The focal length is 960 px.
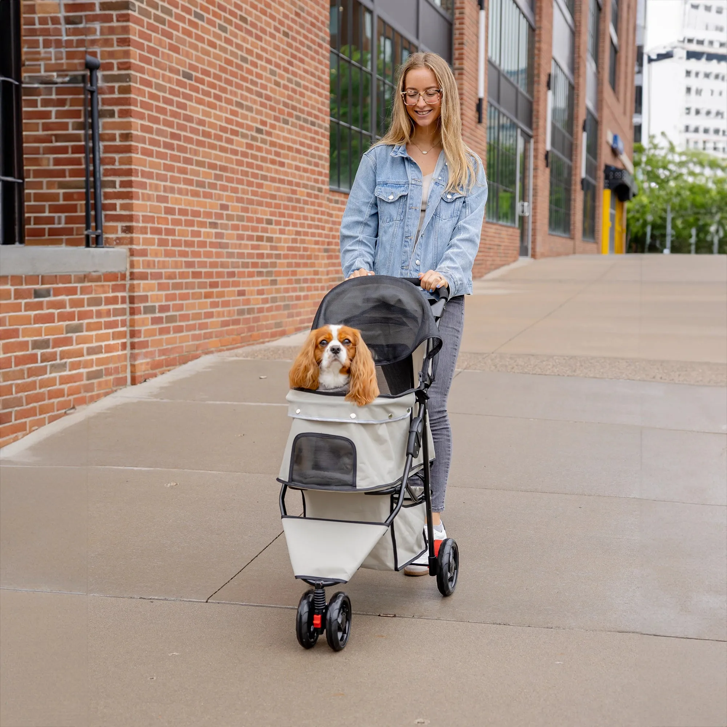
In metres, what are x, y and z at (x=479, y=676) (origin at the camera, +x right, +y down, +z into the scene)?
(0.41, 1.09, 3.34)

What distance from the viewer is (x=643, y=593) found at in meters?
4.15

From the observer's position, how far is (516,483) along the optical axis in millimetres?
5777

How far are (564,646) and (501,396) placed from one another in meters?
4.45

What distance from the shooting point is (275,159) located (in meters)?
10.4

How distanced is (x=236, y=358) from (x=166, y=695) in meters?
6.13

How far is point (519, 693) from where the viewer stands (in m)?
3.23

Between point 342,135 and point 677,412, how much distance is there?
6.95 meters

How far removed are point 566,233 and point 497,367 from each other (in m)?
26.0

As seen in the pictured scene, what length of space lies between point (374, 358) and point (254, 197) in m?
6.51

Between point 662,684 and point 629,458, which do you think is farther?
point 629,458

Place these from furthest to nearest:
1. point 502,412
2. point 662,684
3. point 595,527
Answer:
point 502,412 → point 595,527 → point 662,684

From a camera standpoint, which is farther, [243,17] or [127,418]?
[243,17]

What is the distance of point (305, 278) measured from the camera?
11.4 metres

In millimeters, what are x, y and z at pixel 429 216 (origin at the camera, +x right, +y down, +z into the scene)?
(287, -638, 4145)

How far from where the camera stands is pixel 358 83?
1345cm

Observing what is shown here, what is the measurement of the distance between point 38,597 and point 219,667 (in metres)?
1.13

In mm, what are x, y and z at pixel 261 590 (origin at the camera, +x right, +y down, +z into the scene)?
(-446, 991, 4172)

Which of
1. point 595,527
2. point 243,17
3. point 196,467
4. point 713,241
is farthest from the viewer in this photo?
point 713,241

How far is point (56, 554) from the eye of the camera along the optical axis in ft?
15.1

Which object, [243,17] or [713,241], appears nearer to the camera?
[243,17]

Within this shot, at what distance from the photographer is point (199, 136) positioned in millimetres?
8812

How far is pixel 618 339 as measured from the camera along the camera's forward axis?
36.9 ft
